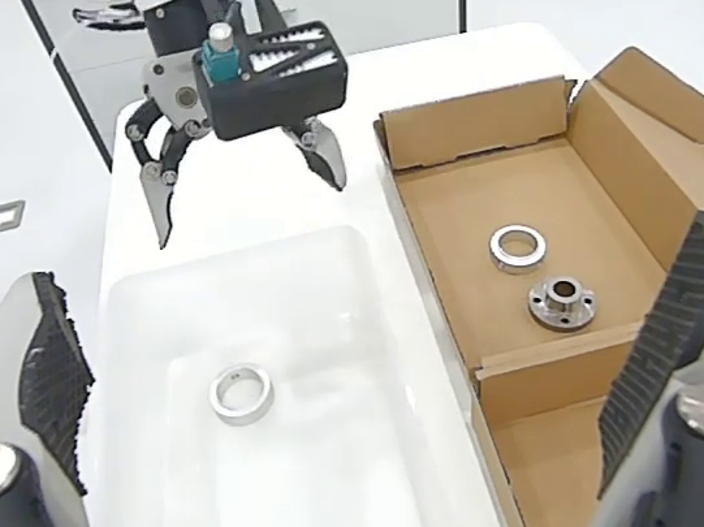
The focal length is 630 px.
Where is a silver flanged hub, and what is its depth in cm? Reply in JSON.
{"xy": [562, 305], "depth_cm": 52.0}
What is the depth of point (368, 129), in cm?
73.6
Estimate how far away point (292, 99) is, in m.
0.292
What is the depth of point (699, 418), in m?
0.076
